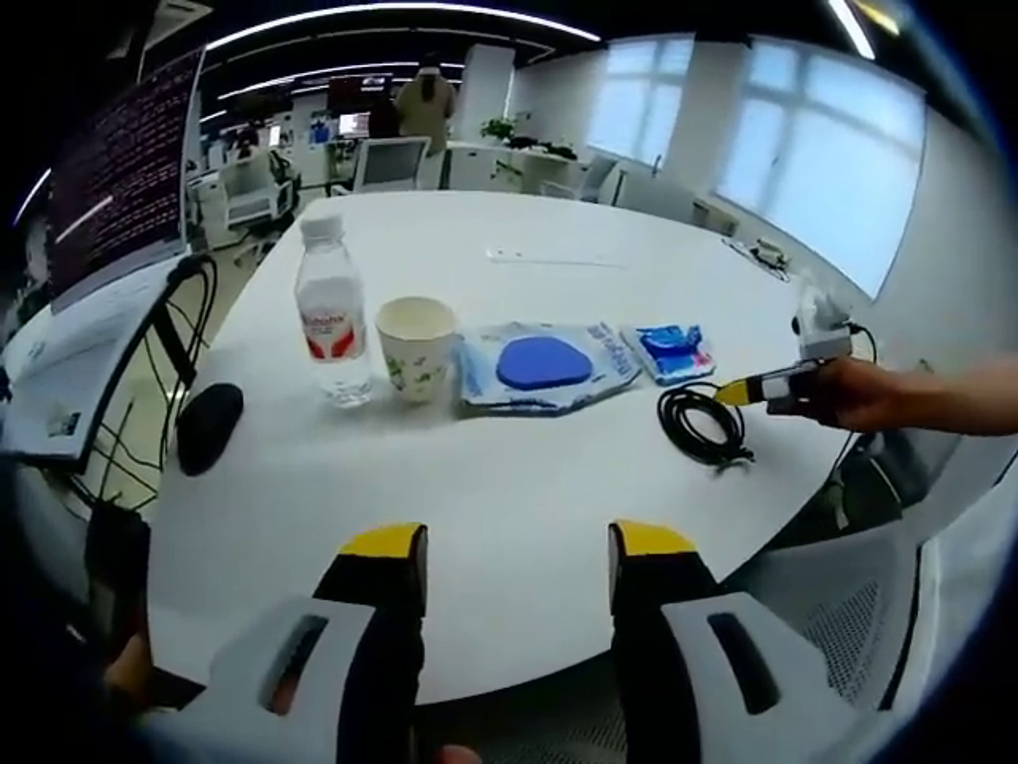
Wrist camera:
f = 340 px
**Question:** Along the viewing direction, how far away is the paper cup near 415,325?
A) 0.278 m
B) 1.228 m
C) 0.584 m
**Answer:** A) 0.278 m

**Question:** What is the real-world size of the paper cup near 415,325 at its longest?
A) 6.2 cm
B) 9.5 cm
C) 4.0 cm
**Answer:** B) 9.5 cm

